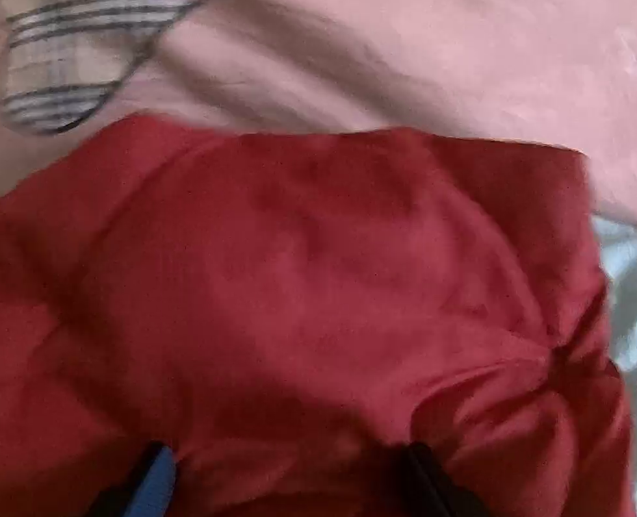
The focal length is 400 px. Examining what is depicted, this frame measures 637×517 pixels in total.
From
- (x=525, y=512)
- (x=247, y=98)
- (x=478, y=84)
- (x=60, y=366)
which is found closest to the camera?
(x=525, y=512)

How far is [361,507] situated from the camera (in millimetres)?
93

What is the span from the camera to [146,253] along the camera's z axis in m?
0.111

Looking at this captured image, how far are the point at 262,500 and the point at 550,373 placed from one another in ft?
0.379

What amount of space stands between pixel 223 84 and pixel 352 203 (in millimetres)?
190

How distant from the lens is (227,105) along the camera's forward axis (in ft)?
0.896

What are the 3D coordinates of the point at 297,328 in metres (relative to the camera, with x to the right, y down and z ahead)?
(-0.006, 0.020, 0.111)

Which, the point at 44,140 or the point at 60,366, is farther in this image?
the point at 44,140

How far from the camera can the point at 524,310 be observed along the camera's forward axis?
0.131 meters

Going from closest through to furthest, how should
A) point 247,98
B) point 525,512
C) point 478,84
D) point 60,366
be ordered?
point 525,512 → point 60,366 → point 478,84 → point 247,98

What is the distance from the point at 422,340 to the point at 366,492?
0.049 m

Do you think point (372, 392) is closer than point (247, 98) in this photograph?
Yes

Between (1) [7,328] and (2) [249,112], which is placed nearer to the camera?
(1) [7,328]

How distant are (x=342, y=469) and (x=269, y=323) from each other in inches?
1.83

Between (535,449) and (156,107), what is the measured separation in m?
0.310

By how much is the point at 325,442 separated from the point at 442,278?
63 millimetres

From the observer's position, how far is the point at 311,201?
125 mm

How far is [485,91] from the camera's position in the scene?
238mm

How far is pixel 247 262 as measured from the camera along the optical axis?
0.373 feet

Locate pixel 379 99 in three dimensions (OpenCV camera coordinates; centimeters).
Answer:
(4.2, -10.9, 25.5)

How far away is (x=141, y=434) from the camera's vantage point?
10.2 centimetres

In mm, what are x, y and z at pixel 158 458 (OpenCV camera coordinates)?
(-40, 49, 86)

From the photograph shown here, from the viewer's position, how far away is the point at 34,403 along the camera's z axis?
0.102 m
